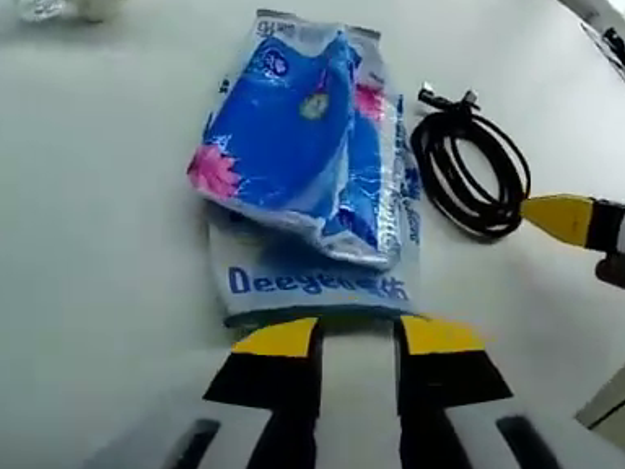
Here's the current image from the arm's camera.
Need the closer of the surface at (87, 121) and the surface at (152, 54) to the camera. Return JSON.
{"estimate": "surface at (87, 121)"}
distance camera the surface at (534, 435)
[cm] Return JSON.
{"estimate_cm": 4.7}
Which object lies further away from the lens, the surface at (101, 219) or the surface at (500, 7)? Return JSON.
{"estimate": "surface at (500, 7)"}
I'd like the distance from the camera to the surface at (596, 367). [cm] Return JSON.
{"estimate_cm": 20.9}
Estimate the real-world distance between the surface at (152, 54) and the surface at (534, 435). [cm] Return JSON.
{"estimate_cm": 26.0}
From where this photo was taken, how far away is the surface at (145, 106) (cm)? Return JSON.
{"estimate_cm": 17.7}
